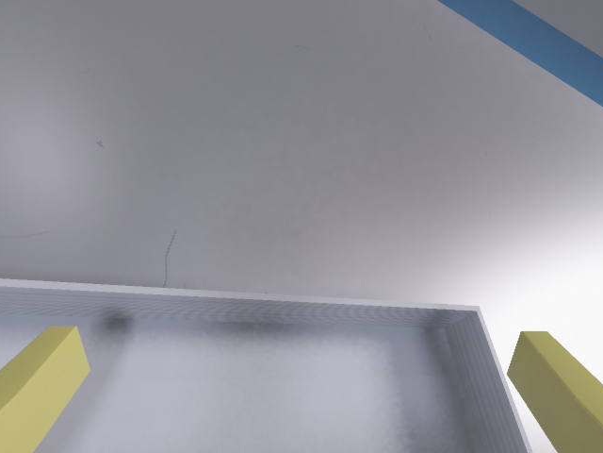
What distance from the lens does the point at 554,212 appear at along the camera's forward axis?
251mm

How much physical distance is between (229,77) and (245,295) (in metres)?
0.15

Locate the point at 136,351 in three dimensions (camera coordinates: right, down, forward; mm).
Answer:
(-54, 41, 118)

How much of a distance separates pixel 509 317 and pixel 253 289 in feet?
0.43

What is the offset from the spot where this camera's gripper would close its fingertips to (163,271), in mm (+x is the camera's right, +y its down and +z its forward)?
(-53, -13, 52)

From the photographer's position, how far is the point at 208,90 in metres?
0.21

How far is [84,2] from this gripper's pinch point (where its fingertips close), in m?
0.24

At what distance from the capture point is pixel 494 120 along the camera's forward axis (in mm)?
301

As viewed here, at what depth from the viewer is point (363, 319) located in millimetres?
143

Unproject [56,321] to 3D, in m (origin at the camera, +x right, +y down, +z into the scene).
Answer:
(-0.078, 0.030, 0.116)

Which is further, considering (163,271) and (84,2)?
(84,2)

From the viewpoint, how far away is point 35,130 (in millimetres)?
156

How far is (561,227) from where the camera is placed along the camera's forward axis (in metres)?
0.24

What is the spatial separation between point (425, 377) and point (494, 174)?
6.67 inches

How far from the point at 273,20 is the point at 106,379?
264mm

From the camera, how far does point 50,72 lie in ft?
0.58

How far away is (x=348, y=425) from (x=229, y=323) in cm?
5.5

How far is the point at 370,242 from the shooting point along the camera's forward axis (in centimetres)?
18.1

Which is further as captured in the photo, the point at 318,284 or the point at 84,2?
the point at 84,2

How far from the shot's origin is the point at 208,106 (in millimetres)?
199

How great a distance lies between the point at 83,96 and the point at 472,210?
222 mm

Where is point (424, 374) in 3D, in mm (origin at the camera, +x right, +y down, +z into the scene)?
(50, 60, 146)
